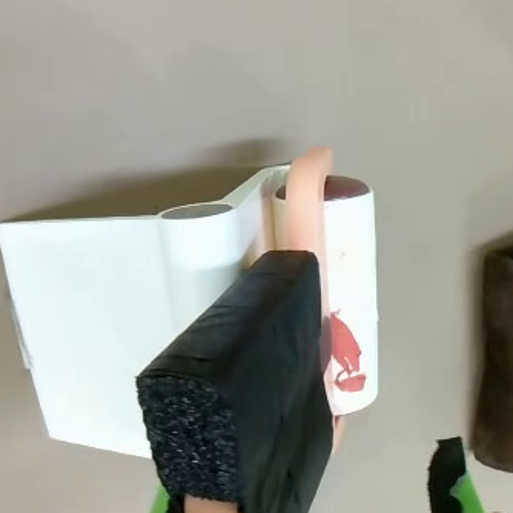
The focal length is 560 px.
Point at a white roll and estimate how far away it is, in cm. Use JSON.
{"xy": [350, 238], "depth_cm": 22.5}
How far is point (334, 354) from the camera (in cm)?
23.7
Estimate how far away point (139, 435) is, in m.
0.221
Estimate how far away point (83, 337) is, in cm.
21.3
